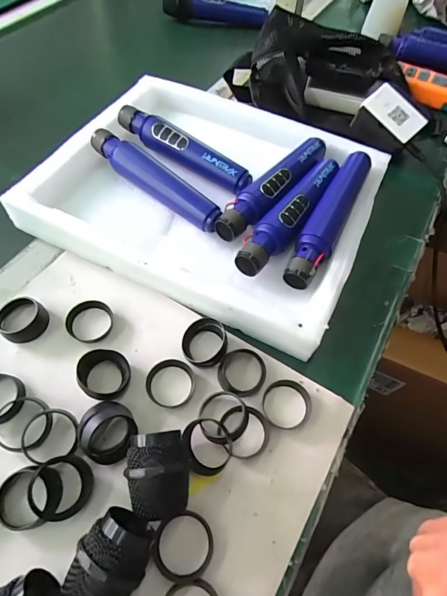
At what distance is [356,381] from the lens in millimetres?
338

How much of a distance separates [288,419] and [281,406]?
1.3 cm

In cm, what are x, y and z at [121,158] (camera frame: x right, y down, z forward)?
(-12.0, -16.3, 42.0)

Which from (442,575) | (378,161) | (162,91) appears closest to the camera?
(442,575)

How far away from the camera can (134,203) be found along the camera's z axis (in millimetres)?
423

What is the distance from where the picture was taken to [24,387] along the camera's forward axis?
0.318m

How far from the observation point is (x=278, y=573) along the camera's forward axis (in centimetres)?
26.0

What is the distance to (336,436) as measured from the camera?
1.022 feet

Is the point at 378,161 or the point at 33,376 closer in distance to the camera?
the point at 33,376

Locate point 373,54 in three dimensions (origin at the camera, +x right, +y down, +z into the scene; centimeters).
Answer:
(23.6, -38.1, 56.3)

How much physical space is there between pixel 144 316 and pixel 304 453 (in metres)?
0.198

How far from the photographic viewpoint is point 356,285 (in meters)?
0.404

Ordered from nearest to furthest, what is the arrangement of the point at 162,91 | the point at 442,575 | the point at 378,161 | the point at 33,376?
1. the point at 442,575
2. the point at 33,376
3. the point at 378,161
4. the point at 162,91

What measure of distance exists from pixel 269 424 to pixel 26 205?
32.6 cm

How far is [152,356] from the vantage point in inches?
13.39

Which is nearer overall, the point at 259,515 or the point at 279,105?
the point at 259,515

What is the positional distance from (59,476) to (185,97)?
0.472 metres

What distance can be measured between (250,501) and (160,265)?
0.727 ft

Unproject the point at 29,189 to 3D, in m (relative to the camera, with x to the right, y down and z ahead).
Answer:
(-0.209, -0.116, 0.384)

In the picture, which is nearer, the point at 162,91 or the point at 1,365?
the point at 1,365

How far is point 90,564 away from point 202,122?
0.510m

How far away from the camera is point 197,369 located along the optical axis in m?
0.336

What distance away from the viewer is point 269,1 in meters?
0.858
